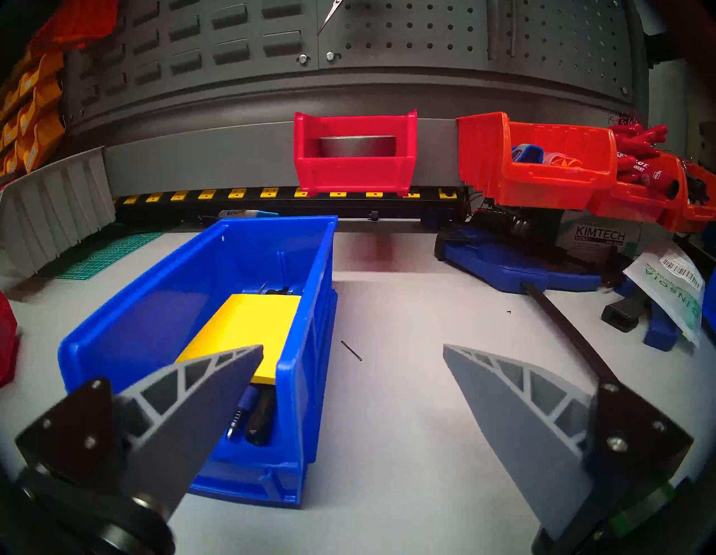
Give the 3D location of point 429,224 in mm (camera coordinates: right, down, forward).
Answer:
(121, -80, 425)

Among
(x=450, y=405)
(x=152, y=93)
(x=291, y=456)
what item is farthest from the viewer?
(x=152, y=93)

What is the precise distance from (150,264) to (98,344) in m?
0.283

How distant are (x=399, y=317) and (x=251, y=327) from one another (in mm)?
117

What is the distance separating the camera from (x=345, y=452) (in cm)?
12.9

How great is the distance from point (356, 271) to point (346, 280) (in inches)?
0.94

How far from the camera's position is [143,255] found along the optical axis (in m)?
0.365

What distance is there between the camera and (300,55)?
0.314 metres

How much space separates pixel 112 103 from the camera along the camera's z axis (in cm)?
34.9

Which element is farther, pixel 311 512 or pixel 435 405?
pixel 435 405

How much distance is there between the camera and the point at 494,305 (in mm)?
239

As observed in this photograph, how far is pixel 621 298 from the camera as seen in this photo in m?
0.236

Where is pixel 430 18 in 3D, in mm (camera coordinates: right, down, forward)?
(95, -316, 280)

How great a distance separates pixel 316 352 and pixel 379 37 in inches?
14.68

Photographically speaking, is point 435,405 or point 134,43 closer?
point 435,405

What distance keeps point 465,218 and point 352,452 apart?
1.339 feet

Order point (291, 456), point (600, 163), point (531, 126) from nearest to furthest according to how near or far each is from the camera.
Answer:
1. point (291, 456)
2. point (600, 163)
3. point (531, 126)

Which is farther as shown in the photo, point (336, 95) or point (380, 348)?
point (336, 95)

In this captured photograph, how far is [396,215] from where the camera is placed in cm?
48.0

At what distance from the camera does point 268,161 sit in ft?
1.171

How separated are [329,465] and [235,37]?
0.470 m

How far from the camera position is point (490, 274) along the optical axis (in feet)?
0.863

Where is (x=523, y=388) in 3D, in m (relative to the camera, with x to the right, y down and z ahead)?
(0.048, 0.032, 0.071)
